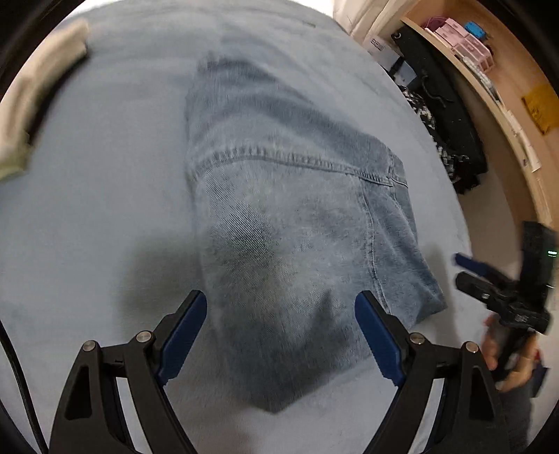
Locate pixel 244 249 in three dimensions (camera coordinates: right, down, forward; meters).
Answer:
(-0.023, 0.010, 0.149)

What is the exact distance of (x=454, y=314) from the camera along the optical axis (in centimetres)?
29.6

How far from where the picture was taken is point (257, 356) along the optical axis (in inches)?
5.24

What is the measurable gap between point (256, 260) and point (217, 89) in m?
0.196

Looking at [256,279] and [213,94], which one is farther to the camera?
[213,94]

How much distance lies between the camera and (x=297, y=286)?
0.507ft

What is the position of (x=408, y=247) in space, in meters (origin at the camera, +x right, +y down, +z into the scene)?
(0.158, 0.013, 0.226)

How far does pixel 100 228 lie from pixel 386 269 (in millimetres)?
291

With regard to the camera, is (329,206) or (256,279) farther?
(329,206)

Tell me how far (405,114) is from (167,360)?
0.642m

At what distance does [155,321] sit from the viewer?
148 millimetres

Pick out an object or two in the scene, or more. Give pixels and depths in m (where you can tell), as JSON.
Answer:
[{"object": "pale blue bed cover", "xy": [98, 196], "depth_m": 0.154}, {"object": "wooden shelf", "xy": [512, 70]}, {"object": "folded cream garment", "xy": [31, 98]}]

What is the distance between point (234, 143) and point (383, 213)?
0.586 feet

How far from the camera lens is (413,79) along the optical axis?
0.638 m

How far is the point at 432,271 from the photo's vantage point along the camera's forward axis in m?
0.294

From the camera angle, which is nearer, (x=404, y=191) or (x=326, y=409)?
(x=326, y=409)

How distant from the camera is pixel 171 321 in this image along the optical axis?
8.3 cm

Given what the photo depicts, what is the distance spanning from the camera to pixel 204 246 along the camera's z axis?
15.2 cm
